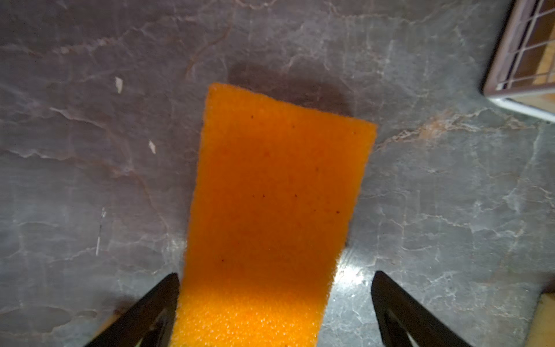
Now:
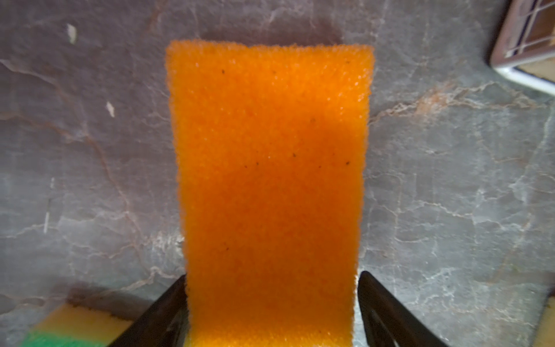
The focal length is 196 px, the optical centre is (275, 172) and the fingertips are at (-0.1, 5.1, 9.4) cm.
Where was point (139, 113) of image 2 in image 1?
[177, 149]
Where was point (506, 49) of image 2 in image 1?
[497, 82]
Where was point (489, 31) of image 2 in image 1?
[482, 64]
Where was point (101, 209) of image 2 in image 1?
[144, 233]
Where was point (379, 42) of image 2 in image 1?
[385, 79]
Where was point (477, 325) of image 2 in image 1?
[477, 321]
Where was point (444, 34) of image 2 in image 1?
[442, 69]
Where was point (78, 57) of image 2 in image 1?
[124, 105]
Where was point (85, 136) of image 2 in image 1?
[131, 171]
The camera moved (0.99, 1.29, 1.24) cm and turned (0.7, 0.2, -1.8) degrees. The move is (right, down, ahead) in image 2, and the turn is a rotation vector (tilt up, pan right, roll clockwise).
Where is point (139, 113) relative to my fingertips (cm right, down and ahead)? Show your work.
In image 1: (177, 149)
Lens distortion: small
Without the rotation = (177, 149) rotated by (-0.7, -0.2, 1.8) degrees = (177, 148)
Disparity in x = 177 - 139 = 38 px
Pixels from centre = 177 - 275 = -98 px
Depth = (focal length · move right - pixels from centre · move ahead) / disparity = (196 · 0.99 - (-98) · 1.24) / 38 = (194.04 - (-121.52)) / 38 = 315.56 / 38 = 8.3 cm
Right of the camera ≈ -5.8 cm
Down from the camera ≈ -2.3 cm
Offset = (right, down, depth) - fingertips = (-5.8, -2.3, 8.3) - (-0.1, 5.1, 9.4) = (-5.7, -7.4, -1.1) cm
Between the fingers? no
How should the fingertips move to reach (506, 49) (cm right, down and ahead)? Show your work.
In image 1: (497, 82)
Lens distortion: small
Without the rotation = (497, 82) rotated by (-0.7, -0.2, 1.8) degrees = (497, 92)
Disparity in y = 92 - 49 = 43 px
Pixels from centre = 92 - 172 = -80 px
Depth = (focal length · move down - pixels from centre · move ahead) / disparity = (196 · 1.29 - (-80) · 1.24) / 43 = (252.84 - (-99.2)) / 43 = 352.04 / 43 = 8.2 cm
Right of the camera ≈ 9.7 cm
Down from the camera ≈ -4.8 cm
Offset = (right, down, depth) - fingertips = (9.7, -4.8, 8.2) - (-0.1, 5.1, 9.4) = (9.8, -9.9, -1.2) cm
Between the fingers? no
